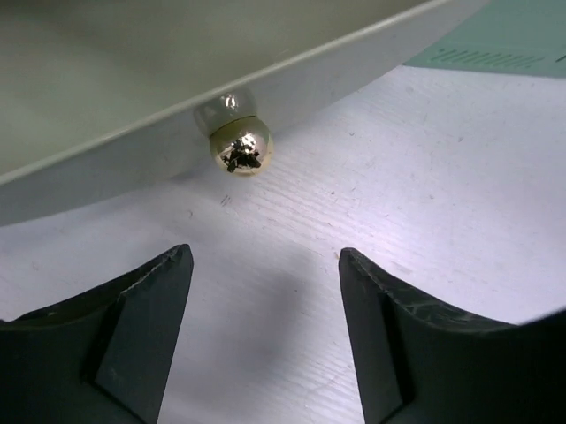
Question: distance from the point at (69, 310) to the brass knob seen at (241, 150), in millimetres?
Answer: about 69mm

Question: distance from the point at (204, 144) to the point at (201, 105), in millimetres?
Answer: about 39mm

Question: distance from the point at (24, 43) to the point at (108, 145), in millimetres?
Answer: about 137mm

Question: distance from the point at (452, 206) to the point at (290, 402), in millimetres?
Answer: about 139mm

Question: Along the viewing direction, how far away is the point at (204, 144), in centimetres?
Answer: about 12.9cm

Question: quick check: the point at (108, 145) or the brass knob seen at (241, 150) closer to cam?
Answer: the point at (108, 145)

